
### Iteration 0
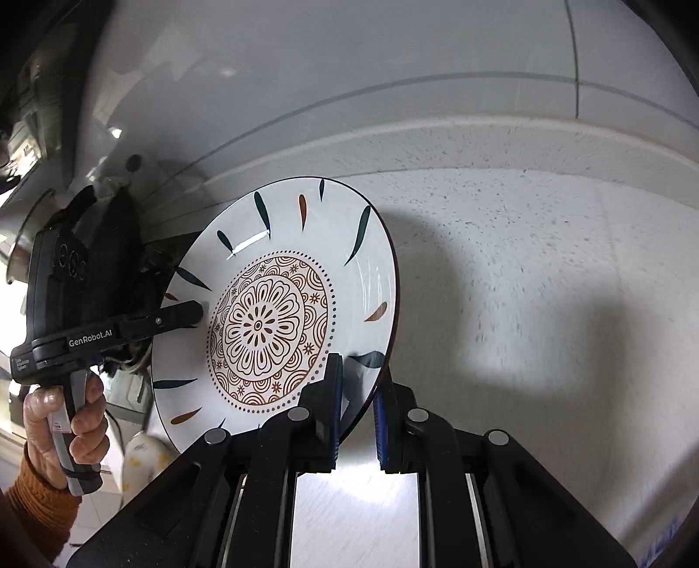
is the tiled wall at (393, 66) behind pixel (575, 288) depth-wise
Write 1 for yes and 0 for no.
1

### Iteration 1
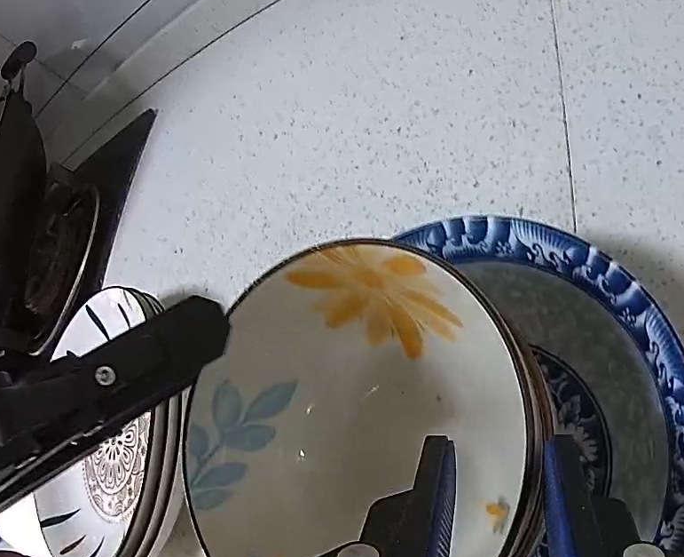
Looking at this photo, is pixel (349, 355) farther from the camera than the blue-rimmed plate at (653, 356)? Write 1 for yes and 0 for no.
1

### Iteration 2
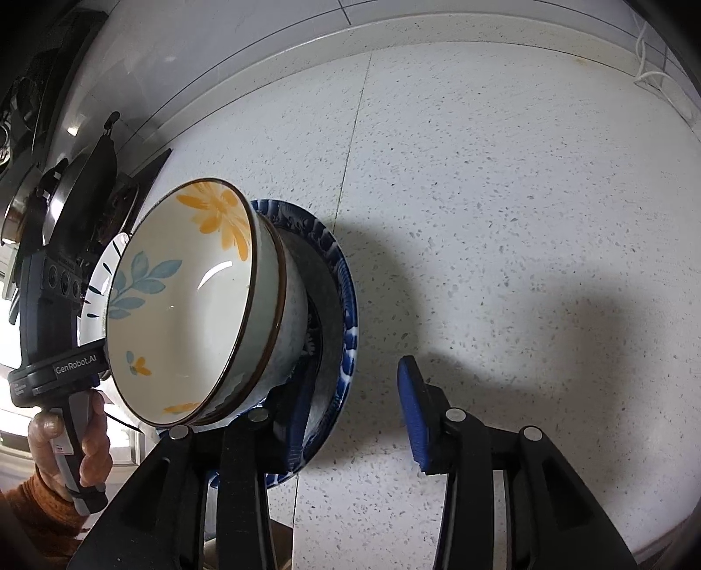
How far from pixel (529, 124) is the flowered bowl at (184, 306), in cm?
Best guess: 27.7 centimeters.
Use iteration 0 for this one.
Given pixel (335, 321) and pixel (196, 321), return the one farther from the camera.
My answer is pixel (196, 321).
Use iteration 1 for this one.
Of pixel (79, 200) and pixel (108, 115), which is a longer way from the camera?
Pixel (108, 115) sits farther back.
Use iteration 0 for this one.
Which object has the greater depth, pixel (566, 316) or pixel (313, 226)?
My answer is pixel (313, 226).
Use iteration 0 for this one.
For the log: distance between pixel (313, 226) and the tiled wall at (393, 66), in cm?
Somewhere around 15.9 centimeters.
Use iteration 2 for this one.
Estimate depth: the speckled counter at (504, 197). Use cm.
13.4 centimeters, roughly.
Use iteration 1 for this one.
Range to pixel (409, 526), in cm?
Pixel (409, 526) sits about 8.5 centimeters away.
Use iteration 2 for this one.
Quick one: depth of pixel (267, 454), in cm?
I'd estimate 6.4 centimeters.
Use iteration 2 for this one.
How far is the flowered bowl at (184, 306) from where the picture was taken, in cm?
About 15.0 centimeters.
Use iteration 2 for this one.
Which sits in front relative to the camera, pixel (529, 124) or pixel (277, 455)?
Pixel (277, 455) is closer to the camera.
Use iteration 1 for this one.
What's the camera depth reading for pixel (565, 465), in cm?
9.4 centimeters or so.
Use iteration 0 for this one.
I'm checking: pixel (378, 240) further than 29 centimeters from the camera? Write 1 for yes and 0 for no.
0
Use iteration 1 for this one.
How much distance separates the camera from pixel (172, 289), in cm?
Somewhere near 38.6 centimeters.
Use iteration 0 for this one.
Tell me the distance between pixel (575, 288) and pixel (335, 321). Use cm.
Straight line: 15.7 centimeters.
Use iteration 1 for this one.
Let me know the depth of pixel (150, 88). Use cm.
Looks like 62.4 centimeters.
